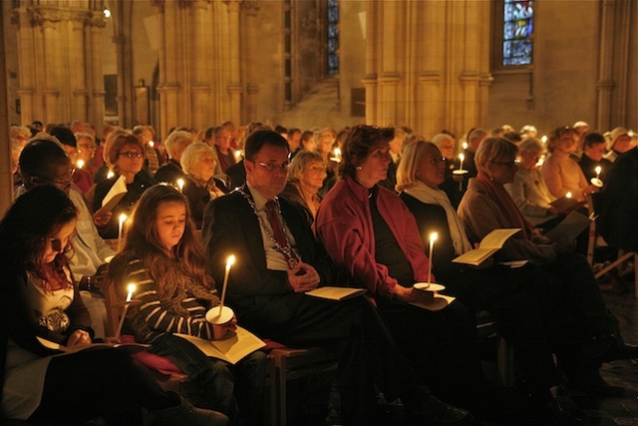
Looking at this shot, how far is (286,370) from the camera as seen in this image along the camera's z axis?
4.80m

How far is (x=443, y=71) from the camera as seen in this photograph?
1402 centimetres

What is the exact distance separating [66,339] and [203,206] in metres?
3.36

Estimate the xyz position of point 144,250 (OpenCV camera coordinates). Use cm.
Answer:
(-87, 19, 456)

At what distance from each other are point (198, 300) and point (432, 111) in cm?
991

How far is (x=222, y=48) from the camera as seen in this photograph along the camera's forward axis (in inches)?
792

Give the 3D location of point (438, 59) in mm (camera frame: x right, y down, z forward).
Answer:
(1808, -2330, 13930)

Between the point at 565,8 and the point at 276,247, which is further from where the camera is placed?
the point at 565,8

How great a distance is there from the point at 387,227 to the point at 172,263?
1.56 meters

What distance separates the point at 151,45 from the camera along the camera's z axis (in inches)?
1200

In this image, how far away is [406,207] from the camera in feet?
19.2

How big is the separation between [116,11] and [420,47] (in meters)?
19.4

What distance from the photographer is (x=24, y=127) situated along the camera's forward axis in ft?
39.4

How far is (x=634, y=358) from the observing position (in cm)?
653

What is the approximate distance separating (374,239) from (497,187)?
1.22 metres

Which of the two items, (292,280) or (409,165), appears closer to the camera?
(292,280)

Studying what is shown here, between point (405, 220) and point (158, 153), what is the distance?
7408mm

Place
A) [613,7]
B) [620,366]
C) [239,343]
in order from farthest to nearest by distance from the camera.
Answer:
[613,7]
[620,366]
[239,343]

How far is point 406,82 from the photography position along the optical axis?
14.2m

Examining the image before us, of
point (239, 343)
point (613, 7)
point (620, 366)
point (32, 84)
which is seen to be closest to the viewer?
point (239, 343)

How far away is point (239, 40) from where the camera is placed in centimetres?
2062

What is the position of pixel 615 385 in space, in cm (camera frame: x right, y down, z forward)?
(196, 114, 608)

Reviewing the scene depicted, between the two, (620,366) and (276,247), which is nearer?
(276,247)
